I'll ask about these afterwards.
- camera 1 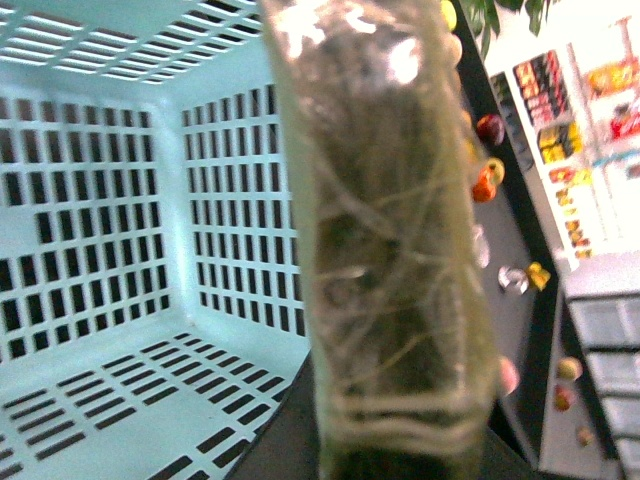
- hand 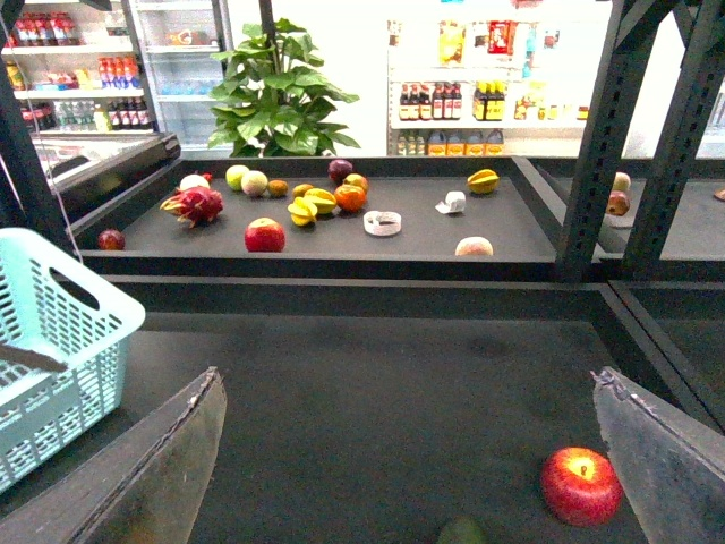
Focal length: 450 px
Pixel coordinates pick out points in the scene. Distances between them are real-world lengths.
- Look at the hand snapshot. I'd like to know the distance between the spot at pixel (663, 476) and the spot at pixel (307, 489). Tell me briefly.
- Around 541 mm, point to point.
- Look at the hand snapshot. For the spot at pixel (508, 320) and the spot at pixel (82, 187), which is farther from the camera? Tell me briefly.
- The spot at pixel (82, 187) is the farther one.
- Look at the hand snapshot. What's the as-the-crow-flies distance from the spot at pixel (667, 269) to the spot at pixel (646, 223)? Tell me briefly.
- Roughly 174 mm.
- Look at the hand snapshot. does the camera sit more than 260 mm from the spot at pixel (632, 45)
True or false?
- True
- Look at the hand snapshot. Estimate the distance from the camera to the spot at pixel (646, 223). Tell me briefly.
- It's about 792 mm away.
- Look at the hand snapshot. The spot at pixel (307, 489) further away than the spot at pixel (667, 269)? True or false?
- False
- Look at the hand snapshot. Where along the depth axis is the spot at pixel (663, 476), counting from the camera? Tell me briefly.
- I'd estimate 79 mm.
